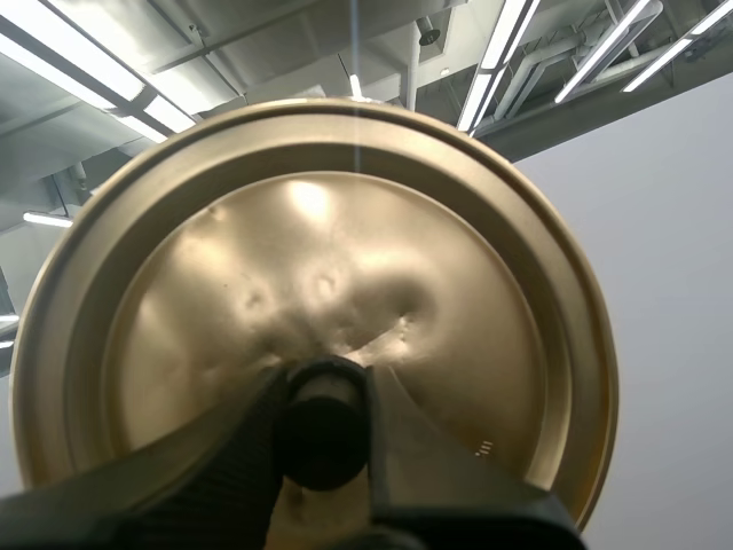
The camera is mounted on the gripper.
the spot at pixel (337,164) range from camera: 0.153 m
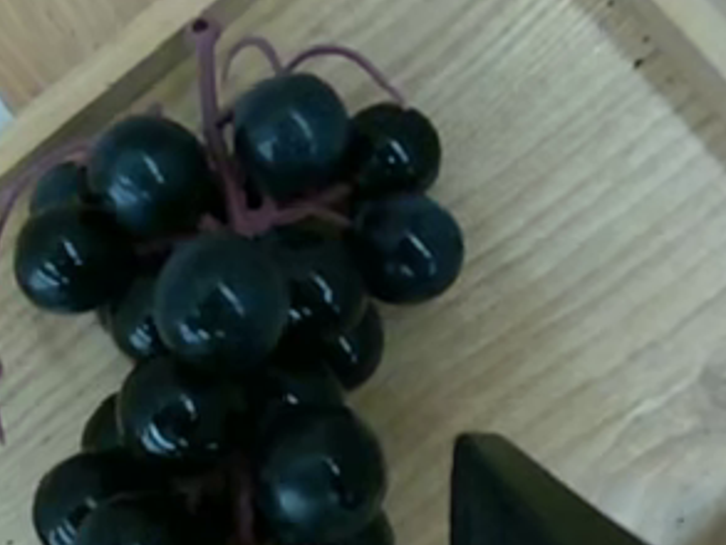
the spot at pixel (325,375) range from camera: 0.165 m
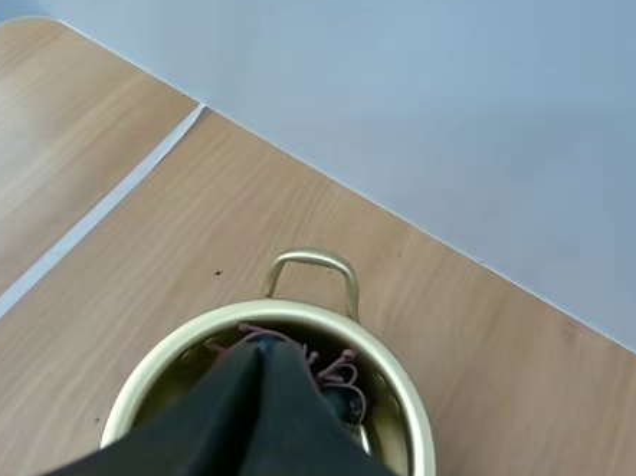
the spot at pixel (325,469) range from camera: 0.066 m
